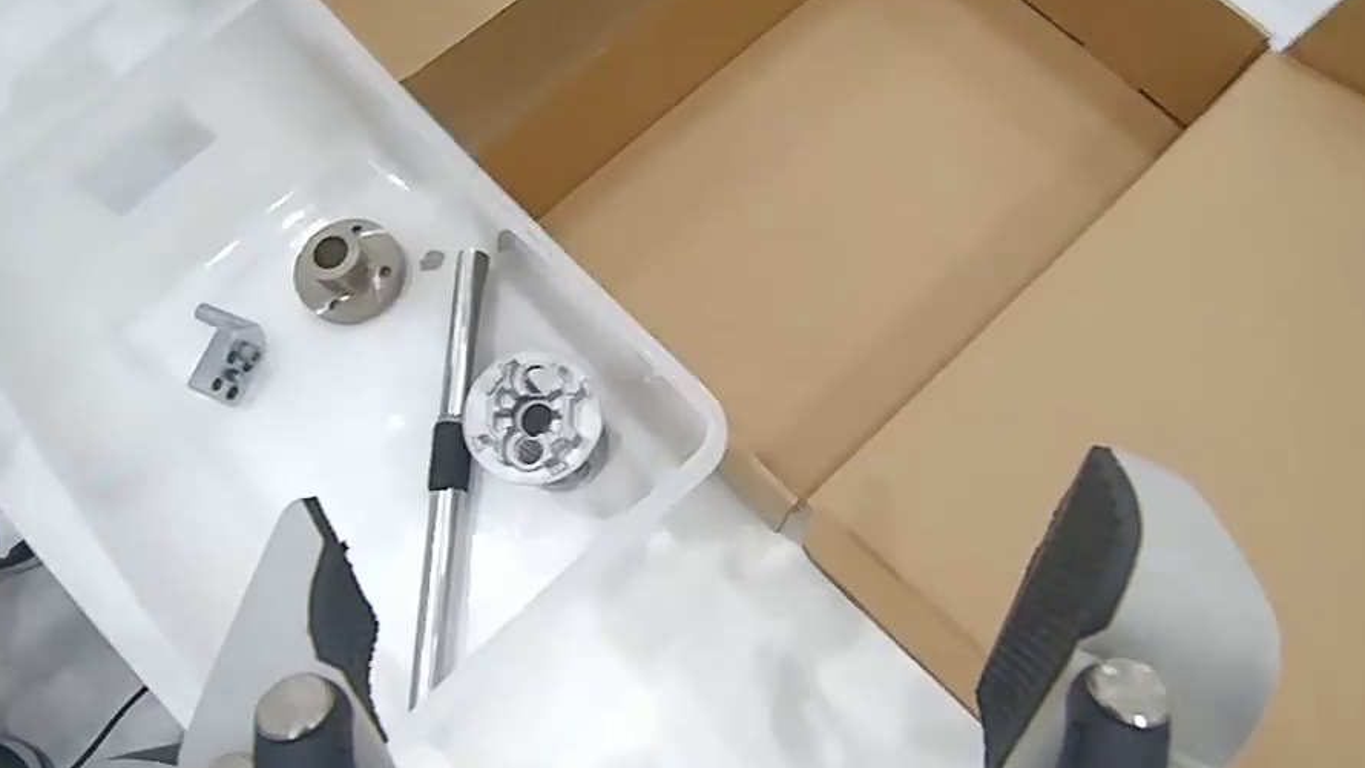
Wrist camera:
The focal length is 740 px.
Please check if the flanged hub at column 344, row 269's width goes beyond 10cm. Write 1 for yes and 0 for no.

0

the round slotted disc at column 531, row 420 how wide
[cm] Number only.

6.6

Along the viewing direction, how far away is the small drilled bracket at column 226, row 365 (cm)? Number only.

35.1

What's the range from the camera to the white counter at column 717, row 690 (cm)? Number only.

33.5

